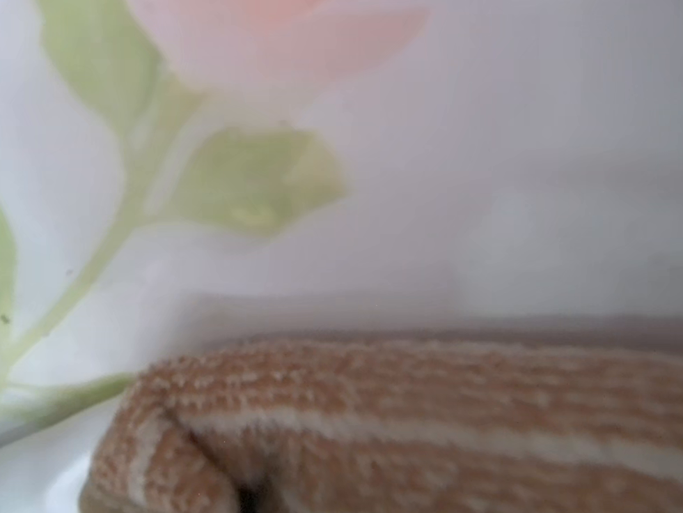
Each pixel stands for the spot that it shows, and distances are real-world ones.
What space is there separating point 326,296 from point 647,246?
4.5 cm

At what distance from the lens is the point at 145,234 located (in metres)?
0.076

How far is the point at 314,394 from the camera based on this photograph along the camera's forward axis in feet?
0.259

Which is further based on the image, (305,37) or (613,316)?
(613,316)

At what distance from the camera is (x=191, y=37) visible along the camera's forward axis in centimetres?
6.1

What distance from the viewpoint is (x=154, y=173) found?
0.071 m

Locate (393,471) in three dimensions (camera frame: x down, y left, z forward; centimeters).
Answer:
(3.0, -0.6, 7.8)

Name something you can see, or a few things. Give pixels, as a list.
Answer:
- cloth [532, 479]

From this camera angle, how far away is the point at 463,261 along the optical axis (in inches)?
3.15

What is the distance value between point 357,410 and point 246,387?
0.060 ft

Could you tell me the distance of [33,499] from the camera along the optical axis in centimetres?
9.0

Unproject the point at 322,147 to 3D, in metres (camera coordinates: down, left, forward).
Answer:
(-0.015, 0.003, 0.070)

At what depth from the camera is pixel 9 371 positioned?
0.093m

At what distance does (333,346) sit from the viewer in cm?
8.3

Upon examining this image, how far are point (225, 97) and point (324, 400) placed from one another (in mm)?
47

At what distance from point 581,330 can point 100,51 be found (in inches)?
3.30

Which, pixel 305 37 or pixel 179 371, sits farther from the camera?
pixel 179 371
